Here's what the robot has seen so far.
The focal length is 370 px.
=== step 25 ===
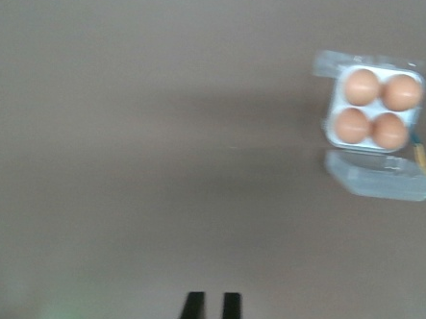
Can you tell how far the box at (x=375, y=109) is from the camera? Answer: 43.0 centimetres.
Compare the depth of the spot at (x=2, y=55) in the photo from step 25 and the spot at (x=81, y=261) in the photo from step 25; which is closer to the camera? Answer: The spot at (x=2, y=55) in the photo from step 25.
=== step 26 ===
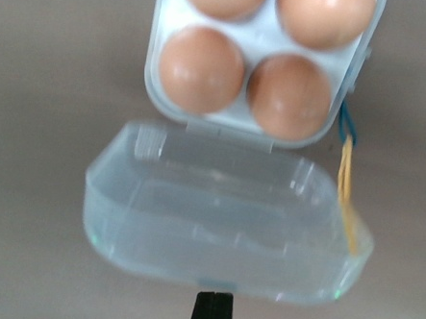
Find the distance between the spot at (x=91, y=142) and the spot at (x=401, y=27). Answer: 19.7 centimetres.
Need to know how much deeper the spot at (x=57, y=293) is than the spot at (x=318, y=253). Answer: 14.2 centimetres.
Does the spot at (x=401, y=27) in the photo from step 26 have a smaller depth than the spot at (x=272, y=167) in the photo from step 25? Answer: Yes.
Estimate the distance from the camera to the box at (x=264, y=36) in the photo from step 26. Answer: 18.2 centimetres.
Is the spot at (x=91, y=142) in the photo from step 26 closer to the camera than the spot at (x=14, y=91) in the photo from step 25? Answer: Yes.
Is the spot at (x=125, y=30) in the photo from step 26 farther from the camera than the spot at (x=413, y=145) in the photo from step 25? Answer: No.
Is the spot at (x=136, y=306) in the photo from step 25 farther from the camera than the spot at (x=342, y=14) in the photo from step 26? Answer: Yes.
